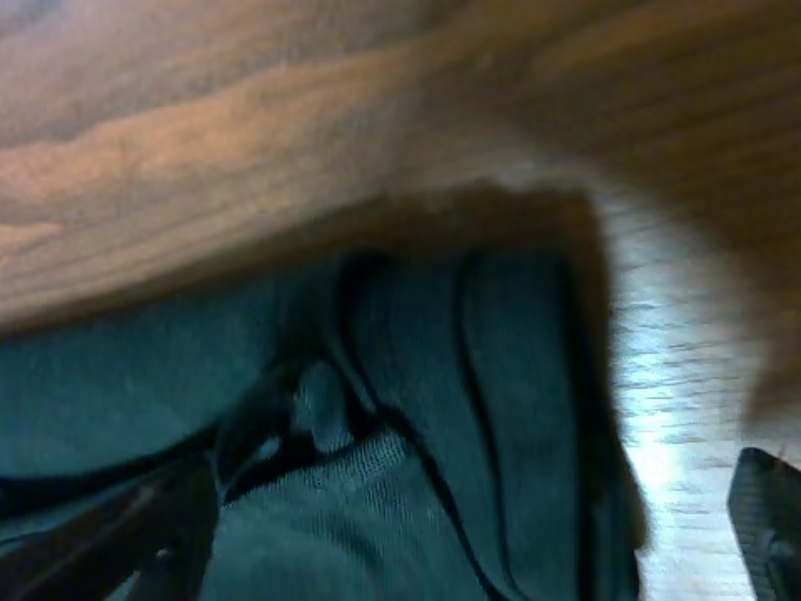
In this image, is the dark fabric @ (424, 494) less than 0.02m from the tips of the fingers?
No.

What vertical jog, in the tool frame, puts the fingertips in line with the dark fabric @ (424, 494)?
Down by 0.024m.

